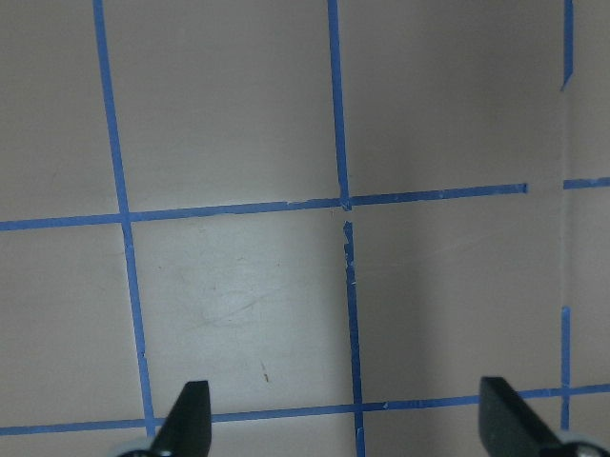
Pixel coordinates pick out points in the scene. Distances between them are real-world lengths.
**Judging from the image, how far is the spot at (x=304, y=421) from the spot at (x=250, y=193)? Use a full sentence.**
The vector from the spot at (x=304, y=421) to the spot at (x=250, y=193) has a length of 27 centimeters.

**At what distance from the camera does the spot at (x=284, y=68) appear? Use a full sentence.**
In camera coordinates, the spot at (x=284, y=68) has a depth of 46 centimeters.

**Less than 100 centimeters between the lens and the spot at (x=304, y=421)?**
yes

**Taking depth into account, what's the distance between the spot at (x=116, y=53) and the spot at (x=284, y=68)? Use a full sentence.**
The distance from the spot at (x=116, y=53) to the spot at (x=284, y=68) is 17 centimeters.

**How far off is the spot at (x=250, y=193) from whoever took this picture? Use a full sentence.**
The distance between the lens and the spot at (x=250, y=193) is 48 centimeters.

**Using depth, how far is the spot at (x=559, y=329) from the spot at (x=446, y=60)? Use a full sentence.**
The Euclidean distance from the spot at (x=559, y=329) to the spot at (x=446, y=60) measures 33 centimeters.

